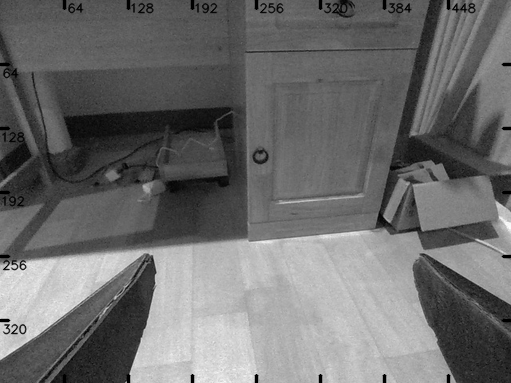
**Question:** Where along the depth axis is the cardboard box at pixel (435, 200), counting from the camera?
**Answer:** 849 mm

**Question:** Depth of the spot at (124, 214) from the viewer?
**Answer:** 1107 mm

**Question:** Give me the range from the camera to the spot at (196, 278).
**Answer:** 832 mm

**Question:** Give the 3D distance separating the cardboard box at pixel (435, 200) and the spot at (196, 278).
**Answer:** 669 mm

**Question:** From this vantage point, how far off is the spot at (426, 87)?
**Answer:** 1052 mm

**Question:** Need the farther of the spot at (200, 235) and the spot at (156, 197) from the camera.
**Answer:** The spot at (156, 197)

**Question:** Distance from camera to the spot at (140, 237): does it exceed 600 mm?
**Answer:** Yes

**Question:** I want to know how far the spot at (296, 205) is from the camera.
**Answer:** 895 mm

